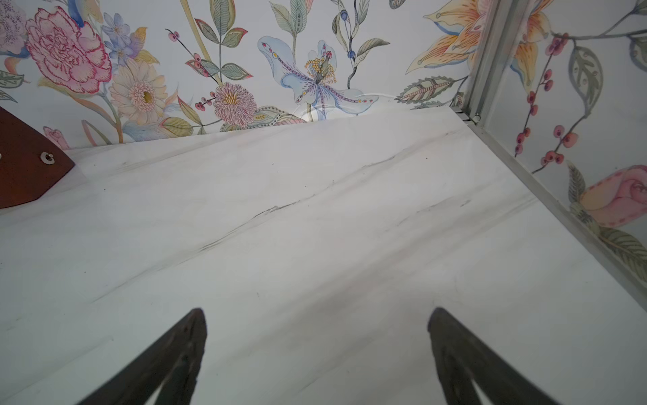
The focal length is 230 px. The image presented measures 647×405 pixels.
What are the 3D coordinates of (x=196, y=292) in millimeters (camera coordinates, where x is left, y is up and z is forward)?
(111, -88, 212)

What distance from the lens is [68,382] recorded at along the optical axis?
0.563 feet

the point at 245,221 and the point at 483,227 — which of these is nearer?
the point at 483,227

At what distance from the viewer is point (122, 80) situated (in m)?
0.452

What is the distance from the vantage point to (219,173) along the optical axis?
1.144ft

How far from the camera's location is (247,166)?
1.158 feet

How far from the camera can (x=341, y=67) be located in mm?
422

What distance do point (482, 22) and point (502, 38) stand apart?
0.041 m

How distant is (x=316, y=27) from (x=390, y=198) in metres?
0.309

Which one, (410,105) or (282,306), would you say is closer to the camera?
(282,306)

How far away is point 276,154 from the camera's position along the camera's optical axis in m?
0.367

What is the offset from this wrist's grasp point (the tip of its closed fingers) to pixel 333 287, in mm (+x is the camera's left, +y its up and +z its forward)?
(-17, -28, 104)

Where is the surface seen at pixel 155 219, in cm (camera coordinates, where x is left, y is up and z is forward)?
(20.7, -3.4, 29.2)

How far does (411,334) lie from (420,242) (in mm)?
80

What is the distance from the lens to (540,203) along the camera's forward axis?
231mm

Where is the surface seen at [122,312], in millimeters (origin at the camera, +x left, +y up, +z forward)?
(177, -104, 207)

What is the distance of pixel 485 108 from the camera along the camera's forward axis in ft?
1.319

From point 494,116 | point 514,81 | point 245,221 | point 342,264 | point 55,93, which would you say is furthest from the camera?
point 55,93

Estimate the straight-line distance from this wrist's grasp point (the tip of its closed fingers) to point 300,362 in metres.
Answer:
0.094

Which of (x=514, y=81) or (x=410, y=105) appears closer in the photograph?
(x=514, y=81)

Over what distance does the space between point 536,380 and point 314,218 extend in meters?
0.199

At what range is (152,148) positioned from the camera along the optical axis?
44.1 centimetres

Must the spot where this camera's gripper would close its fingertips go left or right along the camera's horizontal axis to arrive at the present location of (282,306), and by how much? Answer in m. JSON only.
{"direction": "left", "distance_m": 0.027}

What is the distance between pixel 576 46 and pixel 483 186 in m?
0.184

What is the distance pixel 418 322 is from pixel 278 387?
0.109 m

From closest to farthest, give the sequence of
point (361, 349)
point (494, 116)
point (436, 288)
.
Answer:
1. point (361, 349)
2. point (436, 288)
3. point (494, 116)

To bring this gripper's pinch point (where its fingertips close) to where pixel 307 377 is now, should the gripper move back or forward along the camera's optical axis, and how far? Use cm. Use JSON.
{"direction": "forward", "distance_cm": 6.1}
